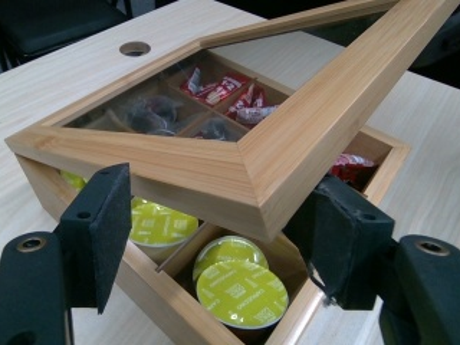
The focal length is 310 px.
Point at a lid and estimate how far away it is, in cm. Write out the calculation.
Position in the image: (242, 292)
Edges: (197, 295), (286, 295)
Size in pixels = 286 − 197 = 89 px
Actual size ≈ 5.2 cm
Distance = focal length × actual size / size in pixels = 310 × 5.2 / 89 = 18.1 cm
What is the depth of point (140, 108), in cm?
28.7
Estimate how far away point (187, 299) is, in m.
0.171
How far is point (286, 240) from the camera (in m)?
0.198
